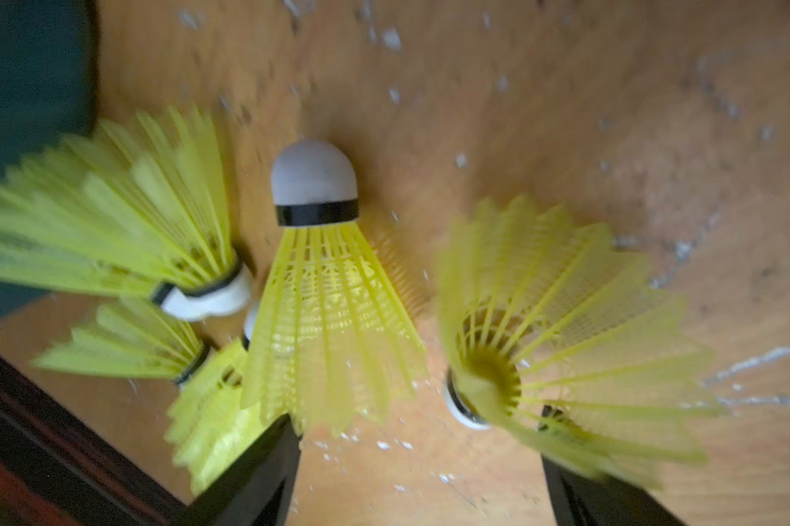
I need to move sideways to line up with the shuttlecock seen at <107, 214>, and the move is 0.115 meters to the left.
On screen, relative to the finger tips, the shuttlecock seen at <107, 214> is higher.
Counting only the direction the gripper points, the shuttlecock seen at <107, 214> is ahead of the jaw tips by 0.043 meters.
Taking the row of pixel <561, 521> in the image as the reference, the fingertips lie above it.
